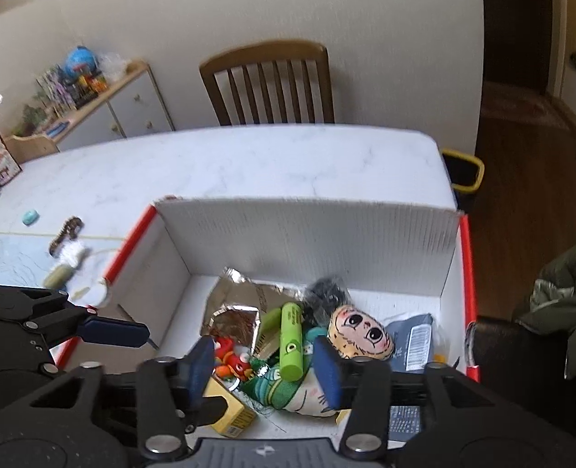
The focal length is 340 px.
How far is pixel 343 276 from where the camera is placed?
1.051 feet

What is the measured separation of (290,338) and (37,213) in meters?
0.634

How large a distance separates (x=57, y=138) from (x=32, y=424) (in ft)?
3.522

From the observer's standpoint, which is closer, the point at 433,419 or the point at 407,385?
the point at 433,419

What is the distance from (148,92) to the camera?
1.243m

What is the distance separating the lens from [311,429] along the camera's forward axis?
0.781 ft

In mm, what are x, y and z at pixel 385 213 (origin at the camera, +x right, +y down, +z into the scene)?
(75, -16, 257)

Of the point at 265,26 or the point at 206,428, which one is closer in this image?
the point at 206,428

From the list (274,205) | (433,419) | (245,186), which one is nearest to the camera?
(433,419)

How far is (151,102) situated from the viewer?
1.272m

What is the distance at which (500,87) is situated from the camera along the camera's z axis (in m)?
2.186

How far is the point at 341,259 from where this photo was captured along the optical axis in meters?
0.305

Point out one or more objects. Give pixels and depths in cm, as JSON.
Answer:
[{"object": "green tube", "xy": [291, 340], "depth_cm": 24.5}, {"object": "box", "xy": [308, 236], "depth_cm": 29.6}]

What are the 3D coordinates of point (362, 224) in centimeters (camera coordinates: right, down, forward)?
(6.0, -0.8, 27.1)

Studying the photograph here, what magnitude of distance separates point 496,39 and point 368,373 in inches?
113.18

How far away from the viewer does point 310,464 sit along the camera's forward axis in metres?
0.049

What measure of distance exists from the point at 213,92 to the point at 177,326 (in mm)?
1014

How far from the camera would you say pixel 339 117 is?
49.69 inches
